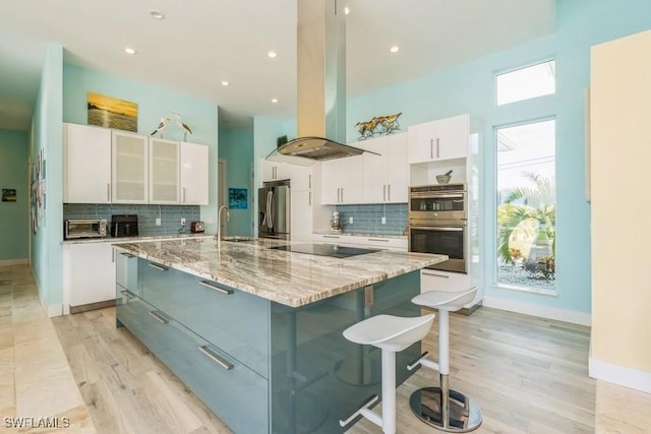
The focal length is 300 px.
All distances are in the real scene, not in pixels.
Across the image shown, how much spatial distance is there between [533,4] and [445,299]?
3010mm

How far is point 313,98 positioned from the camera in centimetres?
265

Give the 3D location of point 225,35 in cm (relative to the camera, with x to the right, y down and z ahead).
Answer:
(-108, -197, 325)

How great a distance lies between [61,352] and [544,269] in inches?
192

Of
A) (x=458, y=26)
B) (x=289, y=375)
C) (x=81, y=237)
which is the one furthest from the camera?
(x=81, y=237)

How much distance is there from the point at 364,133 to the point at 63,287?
450cm

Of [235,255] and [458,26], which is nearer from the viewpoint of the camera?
[235,255]

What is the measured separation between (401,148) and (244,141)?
4.53 meters

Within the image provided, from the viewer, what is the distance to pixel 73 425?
1.66m

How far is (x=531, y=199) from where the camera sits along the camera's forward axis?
141 inches

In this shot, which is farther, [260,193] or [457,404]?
[260,193]

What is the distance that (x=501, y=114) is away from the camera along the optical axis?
3678mm

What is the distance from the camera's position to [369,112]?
497cm

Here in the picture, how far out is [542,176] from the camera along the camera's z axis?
350cm

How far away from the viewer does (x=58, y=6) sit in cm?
277

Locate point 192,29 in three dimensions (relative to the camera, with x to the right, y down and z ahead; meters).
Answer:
(-1.39, -1.96, 3.15)

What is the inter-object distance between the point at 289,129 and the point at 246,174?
65.9 inches

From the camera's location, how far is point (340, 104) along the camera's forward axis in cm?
266

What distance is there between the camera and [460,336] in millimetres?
2861

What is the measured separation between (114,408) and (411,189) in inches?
137

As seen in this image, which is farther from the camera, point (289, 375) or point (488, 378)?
point (488, 378)

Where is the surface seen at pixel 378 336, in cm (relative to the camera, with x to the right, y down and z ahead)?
(21, 48, 121)

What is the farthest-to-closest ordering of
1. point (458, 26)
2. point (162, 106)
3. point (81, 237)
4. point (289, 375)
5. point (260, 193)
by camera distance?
point (260, 193) > point (162, 106) > point (81, 237) > point (458, 26) > point (289, 375)
